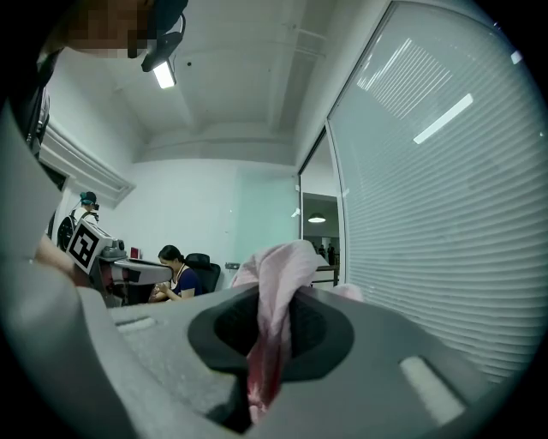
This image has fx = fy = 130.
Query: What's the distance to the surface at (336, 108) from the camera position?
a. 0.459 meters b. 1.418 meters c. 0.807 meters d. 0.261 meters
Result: c. 0.807 meters
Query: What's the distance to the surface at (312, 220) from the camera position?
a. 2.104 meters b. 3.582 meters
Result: b. 3.582 meters
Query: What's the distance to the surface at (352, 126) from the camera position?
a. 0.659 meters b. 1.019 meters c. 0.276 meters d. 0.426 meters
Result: a. 0.659 meters
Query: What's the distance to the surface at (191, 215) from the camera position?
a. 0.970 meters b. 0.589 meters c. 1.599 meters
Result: c. 1.599 meters
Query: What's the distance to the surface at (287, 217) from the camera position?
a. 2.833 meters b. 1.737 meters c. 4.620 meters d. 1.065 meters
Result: b. 1.737 meters
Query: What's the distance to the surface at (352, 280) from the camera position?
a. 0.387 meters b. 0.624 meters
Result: b. 0.624 meters
